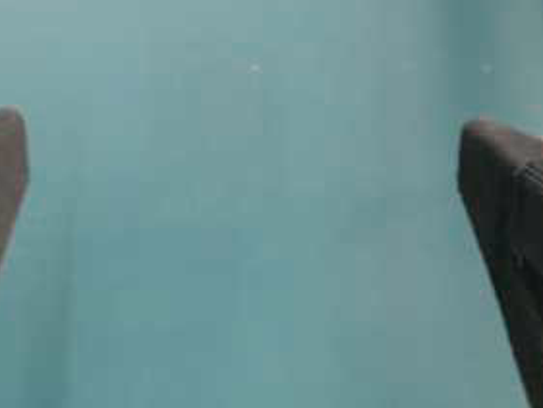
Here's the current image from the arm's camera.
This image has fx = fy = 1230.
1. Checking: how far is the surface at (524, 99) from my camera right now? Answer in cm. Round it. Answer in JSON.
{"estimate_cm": 26}
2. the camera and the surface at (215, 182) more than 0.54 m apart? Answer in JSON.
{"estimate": false}
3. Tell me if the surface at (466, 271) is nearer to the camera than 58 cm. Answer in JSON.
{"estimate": true}
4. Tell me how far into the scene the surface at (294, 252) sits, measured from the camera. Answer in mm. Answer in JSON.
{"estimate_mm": 249}
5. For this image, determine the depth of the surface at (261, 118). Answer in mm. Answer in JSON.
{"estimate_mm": 258}
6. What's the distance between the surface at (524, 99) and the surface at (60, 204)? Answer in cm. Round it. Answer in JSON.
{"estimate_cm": 10}
